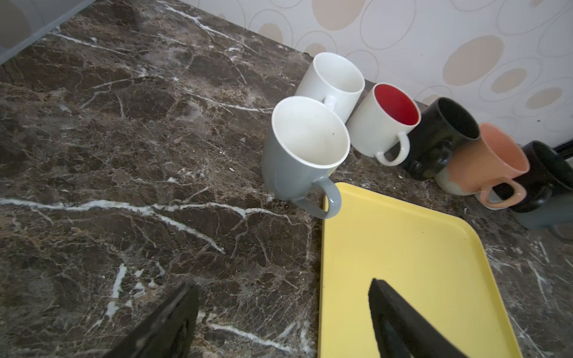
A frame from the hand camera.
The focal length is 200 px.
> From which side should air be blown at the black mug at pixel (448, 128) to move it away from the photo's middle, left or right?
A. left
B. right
A
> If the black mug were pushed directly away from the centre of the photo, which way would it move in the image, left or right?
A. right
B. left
A
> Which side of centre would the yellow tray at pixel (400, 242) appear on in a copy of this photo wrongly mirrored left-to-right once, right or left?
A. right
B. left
B
